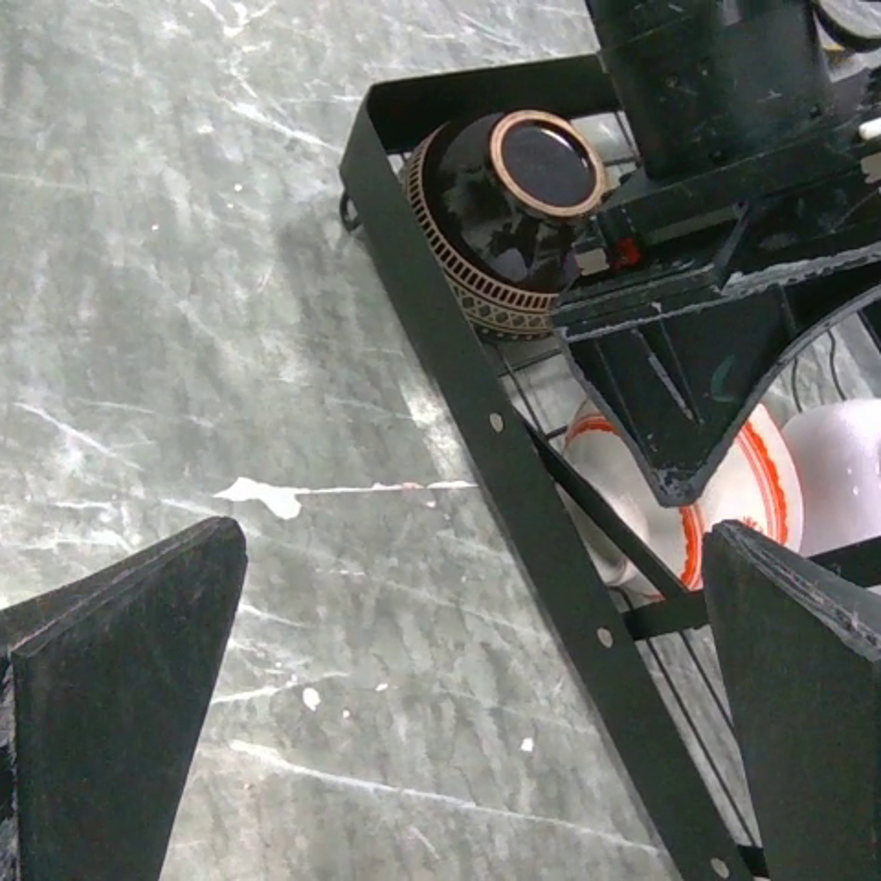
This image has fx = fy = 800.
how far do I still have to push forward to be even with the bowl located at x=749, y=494 approximately 4.2in
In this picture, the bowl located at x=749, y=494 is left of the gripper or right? right
